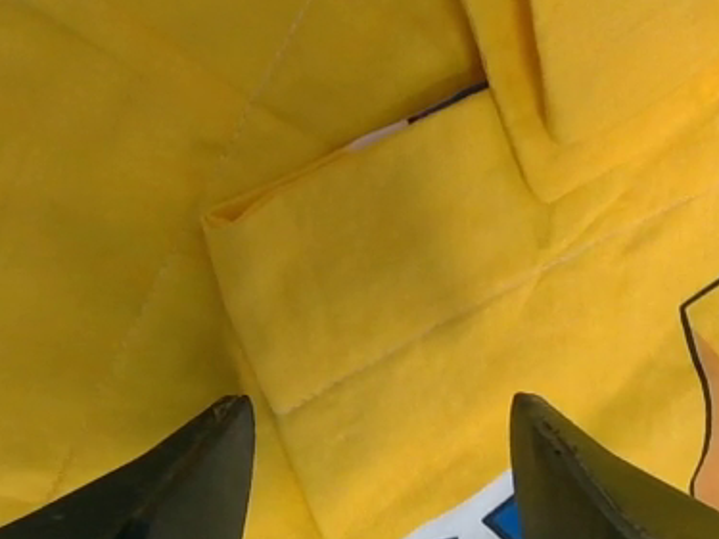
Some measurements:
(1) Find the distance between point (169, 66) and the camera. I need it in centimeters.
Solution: 12.7 cm
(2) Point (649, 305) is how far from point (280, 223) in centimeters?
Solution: 9.7 cm
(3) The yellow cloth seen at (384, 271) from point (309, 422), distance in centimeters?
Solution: 3.7 cm
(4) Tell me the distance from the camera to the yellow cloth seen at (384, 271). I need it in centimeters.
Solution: 15.4 cm
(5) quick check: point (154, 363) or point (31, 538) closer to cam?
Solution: Point (31, 538)
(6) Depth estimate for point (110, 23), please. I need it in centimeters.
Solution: 12.2 cm
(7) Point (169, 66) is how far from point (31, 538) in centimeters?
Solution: 7.9 cm
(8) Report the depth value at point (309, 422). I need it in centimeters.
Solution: 16.0 cm
